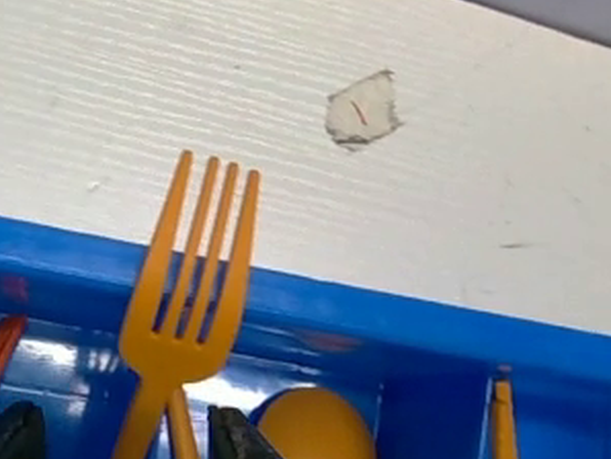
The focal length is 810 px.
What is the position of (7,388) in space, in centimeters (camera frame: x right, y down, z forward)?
(-8.5, 4.5, 21.7)

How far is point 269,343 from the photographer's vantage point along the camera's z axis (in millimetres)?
207

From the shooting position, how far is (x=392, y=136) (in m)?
0.287

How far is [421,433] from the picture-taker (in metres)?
0.232

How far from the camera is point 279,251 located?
0.264 metres

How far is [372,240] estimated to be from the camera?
10.88 inches

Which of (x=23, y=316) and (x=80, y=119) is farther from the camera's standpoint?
(x=80, y=119)

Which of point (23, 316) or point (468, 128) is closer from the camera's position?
point (23, 316)

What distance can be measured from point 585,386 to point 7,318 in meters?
0.152

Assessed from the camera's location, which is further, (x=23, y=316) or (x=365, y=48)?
(x=365, y=48)

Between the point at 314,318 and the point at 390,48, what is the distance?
0.147 meters

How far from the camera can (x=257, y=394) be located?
0.802 feet

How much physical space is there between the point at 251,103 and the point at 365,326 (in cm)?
11.8

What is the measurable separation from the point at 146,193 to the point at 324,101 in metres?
0.069

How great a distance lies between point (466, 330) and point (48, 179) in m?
0.134

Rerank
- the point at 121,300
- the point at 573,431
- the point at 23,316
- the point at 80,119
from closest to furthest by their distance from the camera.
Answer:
the point at 121,300
the point at 23,316
the point at 80,119
the point at 573,431

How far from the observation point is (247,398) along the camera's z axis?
24.3 cm

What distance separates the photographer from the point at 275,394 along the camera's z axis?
9.66 inches

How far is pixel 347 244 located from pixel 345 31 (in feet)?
0.240

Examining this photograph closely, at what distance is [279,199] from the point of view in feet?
0.879

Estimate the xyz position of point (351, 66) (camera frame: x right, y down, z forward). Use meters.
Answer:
(0.014, -0.054, 0.287)

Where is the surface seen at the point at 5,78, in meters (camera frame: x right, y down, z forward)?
(-0.093, -0.047, 0.245)

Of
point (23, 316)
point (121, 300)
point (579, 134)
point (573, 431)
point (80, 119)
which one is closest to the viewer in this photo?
point (121, 300)
